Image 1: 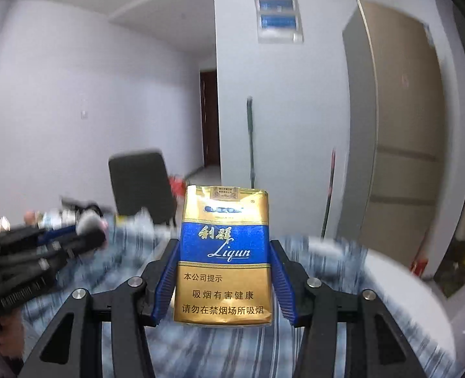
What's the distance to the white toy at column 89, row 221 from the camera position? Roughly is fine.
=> 13 cm
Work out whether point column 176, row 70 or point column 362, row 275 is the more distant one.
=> point column 176, row 70
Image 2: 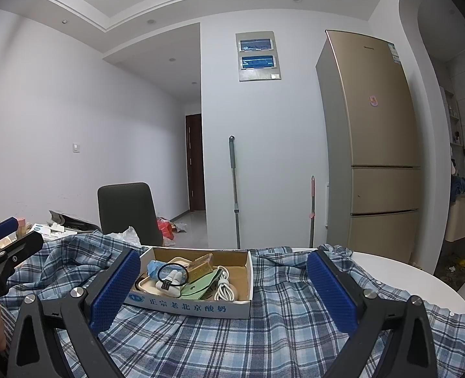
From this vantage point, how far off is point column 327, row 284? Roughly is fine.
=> 8 cm
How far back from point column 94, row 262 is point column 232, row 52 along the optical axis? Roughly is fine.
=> 103 cm
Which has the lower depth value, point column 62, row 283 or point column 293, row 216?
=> point column 62, row 283
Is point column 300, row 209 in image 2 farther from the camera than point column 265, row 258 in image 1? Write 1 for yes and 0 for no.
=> 1
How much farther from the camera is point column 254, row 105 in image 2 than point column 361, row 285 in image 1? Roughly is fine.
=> 114 cm
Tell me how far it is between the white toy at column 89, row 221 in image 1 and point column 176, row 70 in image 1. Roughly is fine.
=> 358 cm
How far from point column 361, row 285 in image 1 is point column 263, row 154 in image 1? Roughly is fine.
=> 120 cm
